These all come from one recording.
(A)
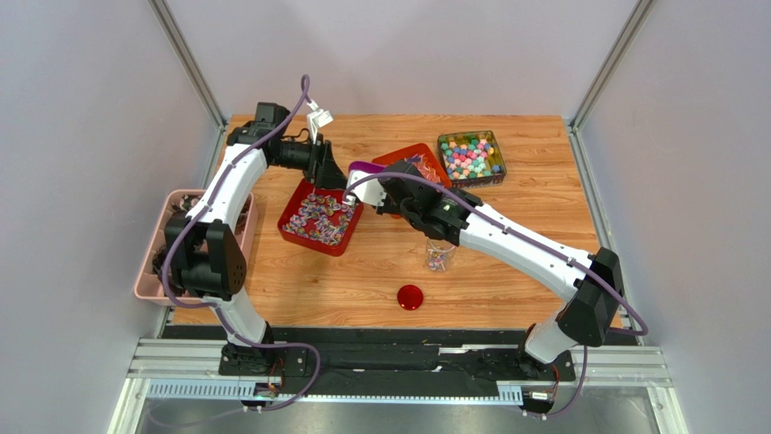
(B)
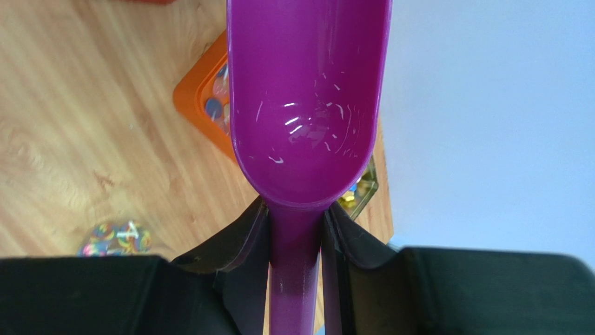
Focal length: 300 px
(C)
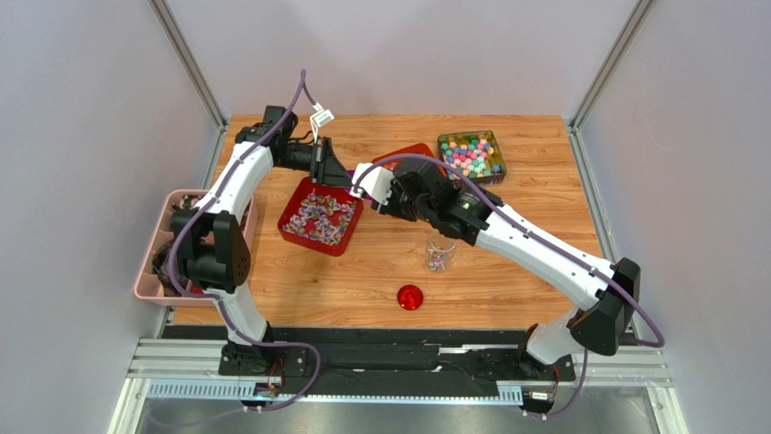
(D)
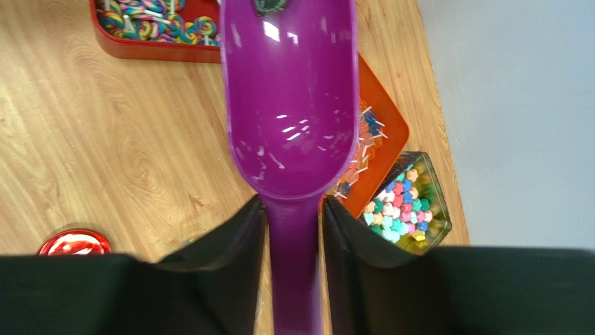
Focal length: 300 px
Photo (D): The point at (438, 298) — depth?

3.2 cm

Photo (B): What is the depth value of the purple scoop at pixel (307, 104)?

12.1 cm

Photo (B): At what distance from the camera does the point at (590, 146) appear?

42.9 cm

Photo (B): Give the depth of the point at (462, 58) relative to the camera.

47.8 cm

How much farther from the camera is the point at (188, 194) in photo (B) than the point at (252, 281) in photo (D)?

27.2 cm

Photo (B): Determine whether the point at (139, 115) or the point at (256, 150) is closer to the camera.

the point at (256, 150)

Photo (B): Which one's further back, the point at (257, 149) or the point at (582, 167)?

the point at (582, 167)

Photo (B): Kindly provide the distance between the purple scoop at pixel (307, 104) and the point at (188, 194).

28.4 cm

